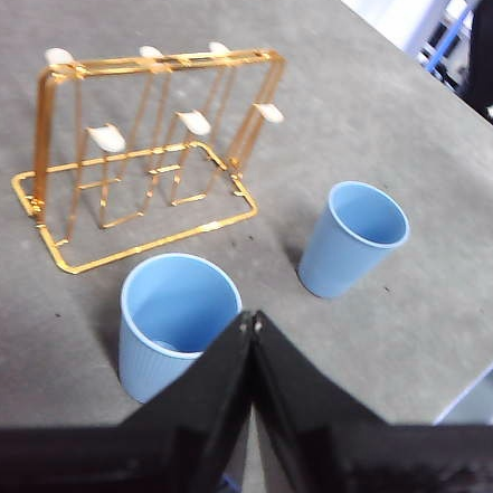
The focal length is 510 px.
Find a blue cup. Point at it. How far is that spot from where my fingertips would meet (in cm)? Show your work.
Where the fingertips would meet: pixel (250, 328), depth ≈ 13.3 cm
Blue cup: pixel (362, 225), depth ≈ 50.5 cm
Ahead = object depth - fingertip depth = 50.5 - 13.3 = 37.2 cm
Right of the fingertips ≈ 11.1 cm
Down from the fingertips ≈ -2.7 cm
Total distance = sqrt(ahead^2 + right^2 + down^2) = sqrt(37.2^2 + 11.1^2 + (-2.7)^2) = 38.9 cm
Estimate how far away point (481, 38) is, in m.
1.441
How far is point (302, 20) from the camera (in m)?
0.972
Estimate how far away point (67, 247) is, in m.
0.473
